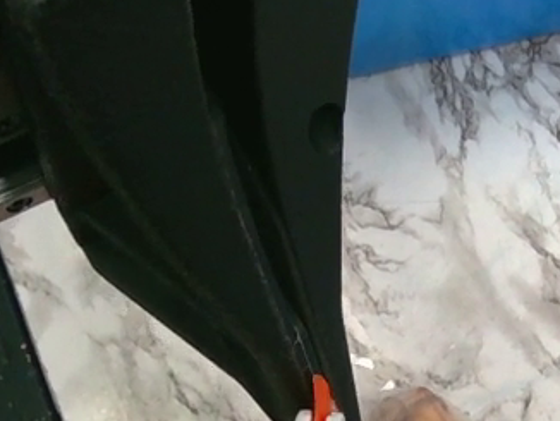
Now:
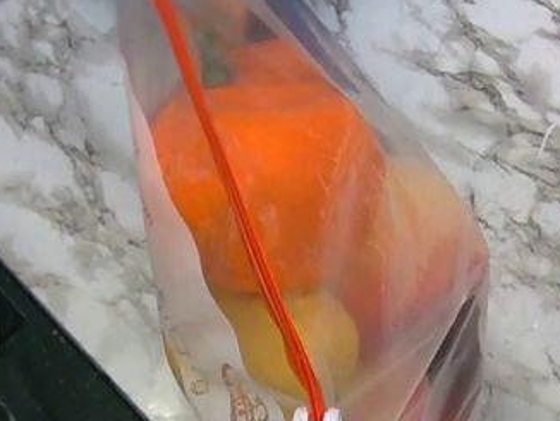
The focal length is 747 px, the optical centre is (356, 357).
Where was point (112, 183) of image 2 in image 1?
hidden
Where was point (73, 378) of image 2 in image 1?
[22, 409]
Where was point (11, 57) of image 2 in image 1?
hidden
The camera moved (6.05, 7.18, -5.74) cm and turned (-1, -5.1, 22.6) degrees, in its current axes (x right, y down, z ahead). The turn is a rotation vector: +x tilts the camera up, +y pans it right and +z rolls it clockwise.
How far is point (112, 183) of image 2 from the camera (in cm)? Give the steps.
In image 1: hidden, so can't triangulate
Depth by eye: about 53.0 cm
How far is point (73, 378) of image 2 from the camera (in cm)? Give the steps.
In image 1: (22, 409)
Lens distortion: small
With the camera's turn undone = (22, 409) rotated by (1, 5.1, -22.6) degrees = (139, 502)
Parallax in y = 502 - 378 = 124 px
Pixels from centre = 502 - 357 = 145 px
Depth = (focal length * move down - pixels from centre * move ahead) / parallax = (747 * 7.18 - 145 * (-5.74)) / 124 = (5363.46 - (-832.3)) / 124 = 6195.76 / 124 = 50.0 cm
